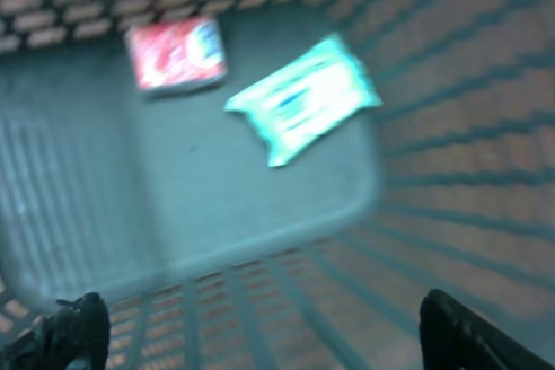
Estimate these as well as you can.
Operator: how far away is the pale green pack from the gripper's fingertips in x, y and z? use m and camera axes x right, y down, z forward, measuring from the fingertips.
Robot: [0.023, -0.108, 0.245]
